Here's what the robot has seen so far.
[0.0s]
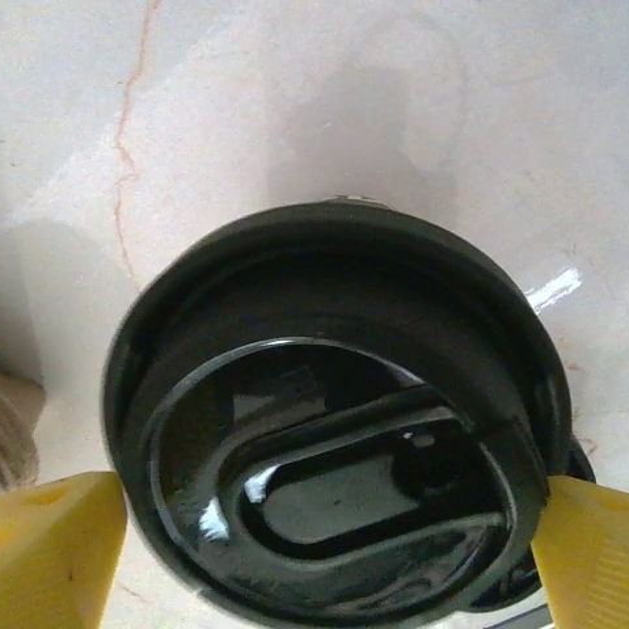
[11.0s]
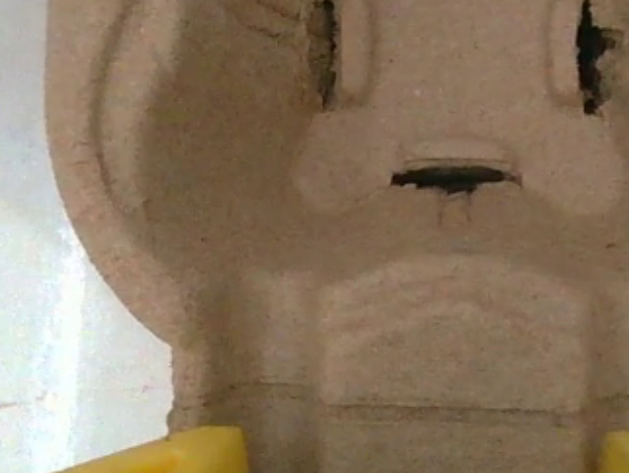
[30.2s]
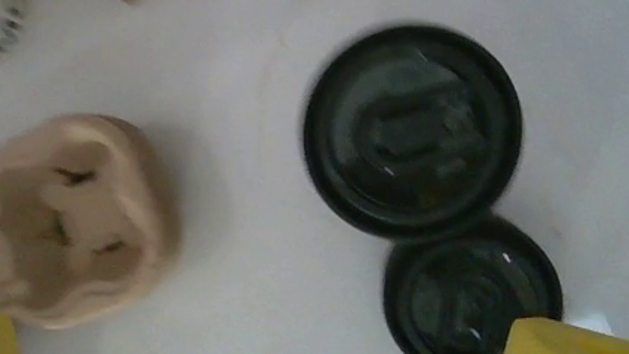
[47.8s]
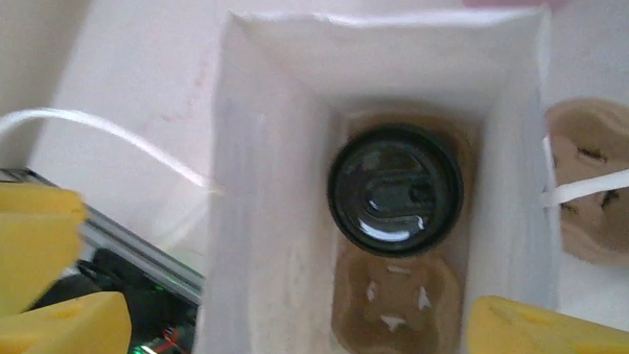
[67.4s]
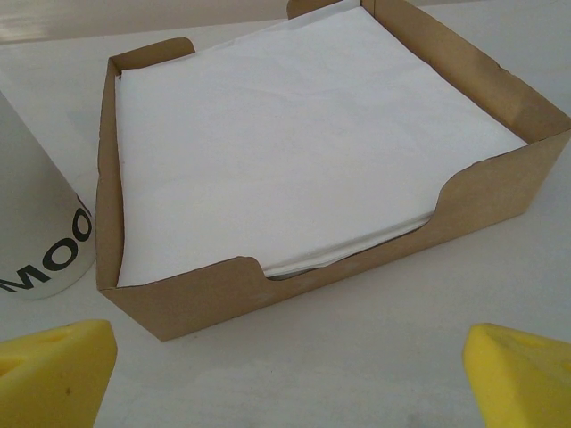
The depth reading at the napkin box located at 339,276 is 17.5 centimeters.
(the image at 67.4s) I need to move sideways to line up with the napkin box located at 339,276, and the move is 2.6 centimeters right.
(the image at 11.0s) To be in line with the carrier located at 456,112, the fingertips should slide 0.5 centimeters right.
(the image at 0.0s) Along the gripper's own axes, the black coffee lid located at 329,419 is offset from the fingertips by 0.0 centimeters right, 2.0 centimeters up and 0.3 centimeters back.
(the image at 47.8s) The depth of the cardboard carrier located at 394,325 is 37.3 centimeters.
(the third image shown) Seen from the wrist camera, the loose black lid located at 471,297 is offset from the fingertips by 10.8 centimeters right.
